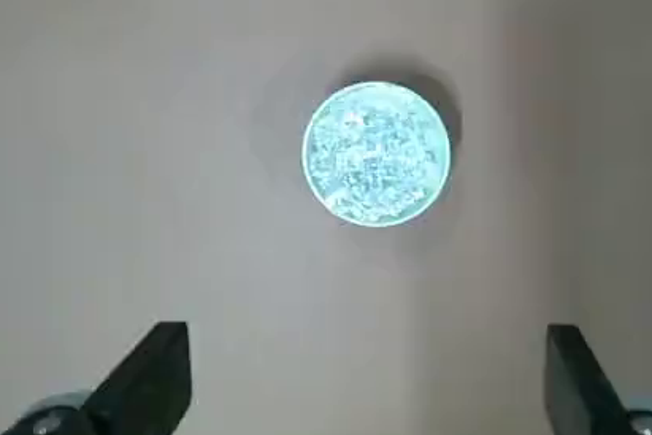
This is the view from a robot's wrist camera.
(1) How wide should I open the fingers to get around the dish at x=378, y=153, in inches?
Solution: 5.4 in
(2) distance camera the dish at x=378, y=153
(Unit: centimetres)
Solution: 58.2 cm
